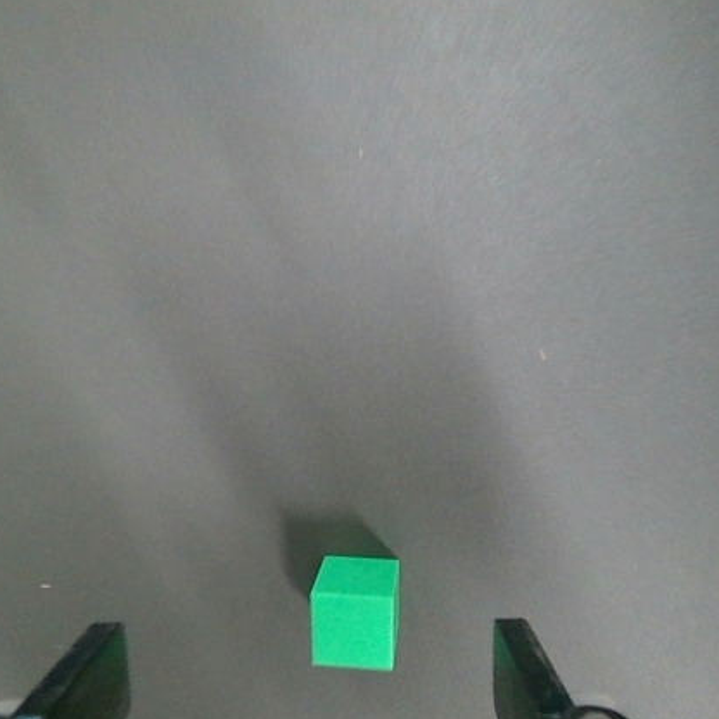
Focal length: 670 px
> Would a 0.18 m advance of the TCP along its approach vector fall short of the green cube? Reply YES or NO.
NO
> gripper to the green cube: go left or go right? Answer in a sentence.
With the gripper as reference, the green cube sits to the right.
